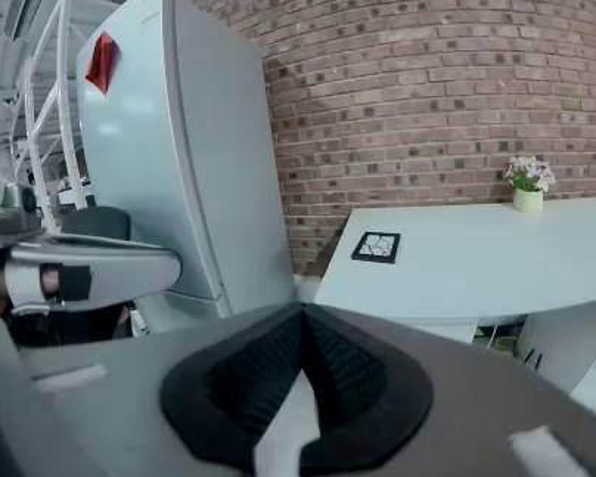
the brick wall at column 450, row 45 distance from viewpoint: 20.7 inches
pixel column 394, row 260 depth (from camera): 20.5 inches
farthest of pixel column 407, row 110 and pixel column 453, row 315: pixel column 407, row 110
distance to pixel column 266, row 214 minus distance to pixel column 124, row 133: 16.1 inches
